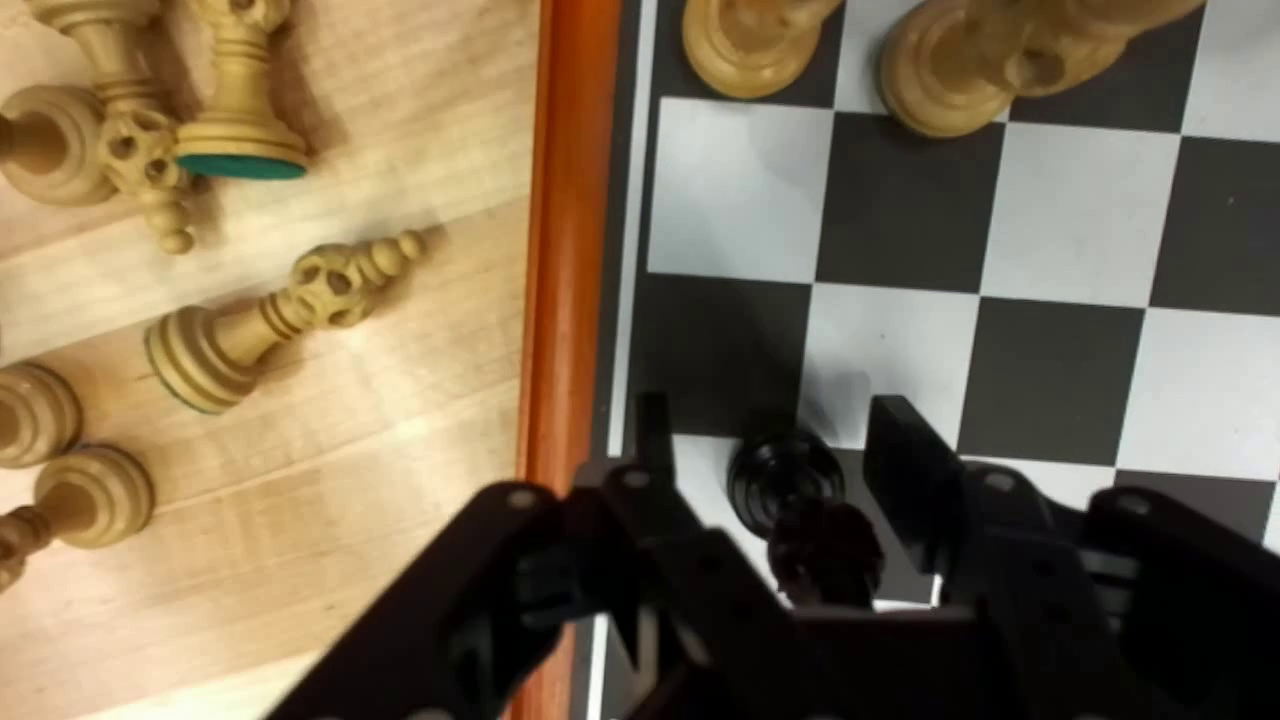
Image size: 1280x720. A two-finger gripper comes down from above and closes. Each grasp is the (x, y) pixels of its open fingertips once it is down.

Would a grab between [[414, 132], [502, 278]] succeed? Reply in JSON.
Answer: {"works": false, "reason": "misses"}

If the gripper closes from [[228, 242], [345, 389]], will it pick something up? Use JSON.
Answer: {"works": true}

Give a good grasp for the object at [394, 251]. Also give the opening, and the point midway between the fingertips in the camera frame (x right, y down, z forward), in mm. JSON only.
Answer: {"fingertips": [[268, 239], [368, 372]], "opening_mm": 42, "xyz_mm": [-83, -14, 190]}

